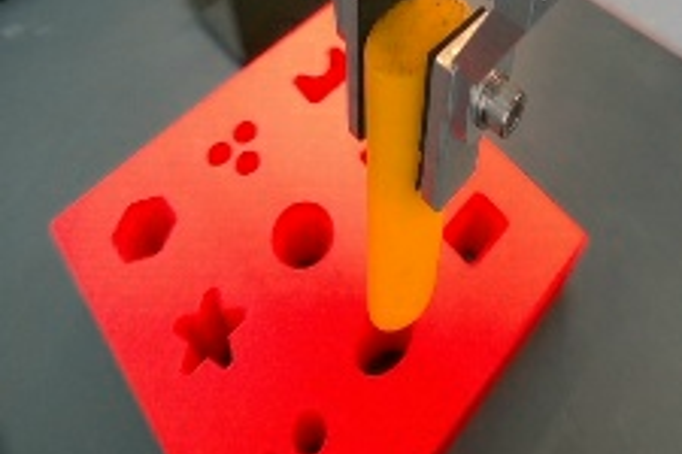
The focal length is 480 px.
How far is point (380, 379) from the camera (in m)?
0.242
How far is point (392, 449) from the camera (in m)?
0.228
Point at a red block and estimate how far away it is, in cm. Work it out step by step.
Location: (222, 264)
Edges: (142, 150), (442, 449)
Apparent size = sqrt((442 - 142)**2 + (449 - 150)**2) = 424 px
True size ~ 23.0 cm
Depth = focal length * true size / apparent size = 480 * 23.0 / 424 = 26.0 cm
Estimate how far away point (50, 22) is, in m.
0.435
